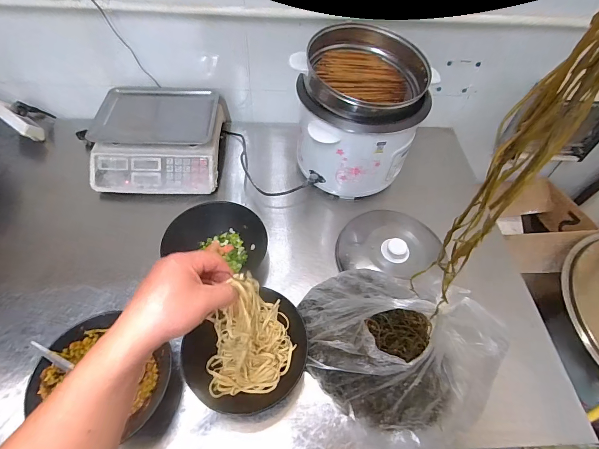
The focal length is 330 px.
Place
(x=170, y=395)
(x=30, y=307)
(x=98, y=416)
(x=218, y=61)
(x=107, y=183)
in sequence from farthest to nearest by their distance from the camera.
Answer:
(x=218, y=61) > (x=107, y=183) > (x=30, y=307) > (x=170, y=395) > (x=98, y=416)

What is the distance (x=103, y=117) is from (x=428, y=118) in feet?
2.676

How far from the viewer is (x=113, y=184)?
29.49 inches

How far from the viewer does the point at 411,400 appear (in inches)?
17.37

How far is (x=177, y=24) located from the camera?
0.754 meters

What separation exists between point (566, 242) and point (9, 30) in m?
1.490

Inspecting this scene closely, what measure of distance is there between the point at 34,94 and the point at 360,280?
96.5 cm

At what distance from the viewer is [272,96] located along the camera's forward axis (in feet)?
2.981

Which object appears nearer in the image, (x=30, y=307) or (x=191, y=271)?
(x=191, y=271)

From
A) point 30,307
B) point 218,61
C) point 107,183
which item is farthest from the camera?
point 218,61

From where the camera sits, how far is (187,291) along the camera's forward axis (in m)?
0.330

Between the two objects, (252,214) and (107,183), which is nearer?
(252,214)

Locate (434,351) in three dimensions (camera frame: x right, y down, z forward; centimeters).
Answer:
(17.4, 16.4, 42.8)

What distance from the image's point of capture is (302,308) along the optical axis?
585 mm

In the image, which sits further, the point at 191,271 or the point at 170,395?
the point at 170,395

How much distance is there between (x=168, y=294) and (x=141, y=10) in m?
0.674

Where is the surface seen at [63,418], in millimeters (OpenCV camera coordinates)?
(-187, 154, 264)

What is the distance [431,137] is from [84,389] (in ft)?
2.797

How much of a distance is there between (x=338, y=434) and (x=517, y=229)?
0.969 m

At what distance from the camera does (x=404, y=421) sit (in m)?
0.454

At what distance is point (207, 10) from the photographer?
69.0 cm

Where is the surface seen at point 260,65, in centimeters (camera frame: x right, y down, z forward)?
(-9.9, -40.2, 84.1)

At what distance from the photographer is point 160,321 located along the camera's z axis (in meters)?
0.309
